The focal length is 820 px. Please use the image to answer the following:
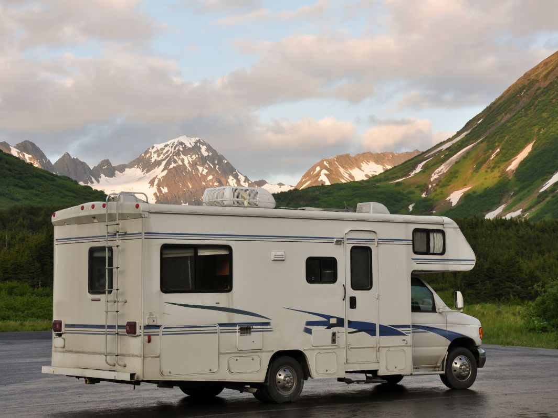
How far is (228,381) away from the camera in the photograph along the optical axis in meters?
12.2

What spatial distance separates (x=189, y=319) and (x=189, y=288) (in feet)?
1.51

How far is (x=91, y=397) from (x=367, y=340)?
4856 mm

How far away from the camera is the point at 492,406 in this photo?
1277cm

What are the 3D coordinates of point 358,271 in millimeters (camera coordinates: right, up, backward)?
(1347, -1061, -13849)

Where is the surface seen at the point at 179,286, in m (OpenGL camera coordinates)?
(-1.47, -1.14, -11.99)

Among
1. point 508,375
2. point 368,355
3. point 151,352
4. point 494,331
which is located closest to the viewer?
point 151,352

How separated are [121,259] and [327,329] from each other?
3.60 m

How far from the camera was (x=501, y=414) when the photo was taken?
11891mm

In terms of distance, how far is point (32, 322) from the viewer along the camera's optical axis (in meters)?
47.1

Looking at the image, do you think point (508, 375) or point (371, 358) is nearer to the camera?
point (371, 358)

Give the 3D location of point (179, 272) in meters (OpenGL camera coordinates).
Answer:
(-1.46, -0.94, -12.02)

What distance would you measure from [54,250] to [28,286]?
65685 mm

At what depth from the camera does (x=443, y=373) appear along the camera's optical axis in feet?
48.4

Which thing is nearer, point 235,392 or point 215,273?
point 215,273

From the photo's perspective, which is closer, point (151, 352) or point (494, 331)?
point (151, 352)

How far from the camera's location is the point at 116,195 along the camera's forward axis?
40.6 feet

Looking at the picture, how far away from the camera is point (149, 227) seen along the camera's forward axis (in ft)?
38.8

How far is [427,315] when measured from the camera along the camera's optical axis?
14.8 meters

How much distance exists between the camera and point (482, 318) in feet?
132

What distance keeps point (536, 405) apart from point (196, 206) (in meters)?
6.17

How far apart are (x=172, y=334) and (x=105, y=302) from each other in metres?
1.14

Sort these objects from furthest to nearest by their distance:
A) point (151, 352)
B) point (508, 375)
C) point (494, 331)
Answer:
point (494, 331) > point (508, 375) > point (151, 352)
